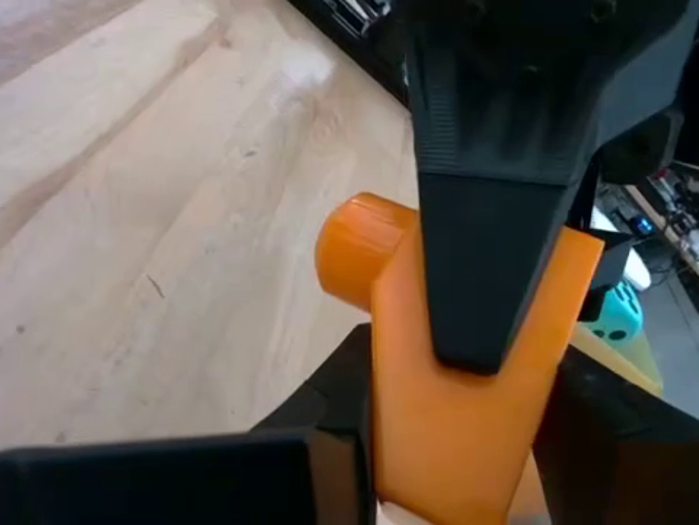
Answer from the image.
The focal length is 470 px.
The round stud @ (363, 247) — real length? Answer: It's about 2.4 cm long.
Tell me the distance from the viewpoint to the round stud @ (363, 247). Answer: About 9.9 cm from the camera.
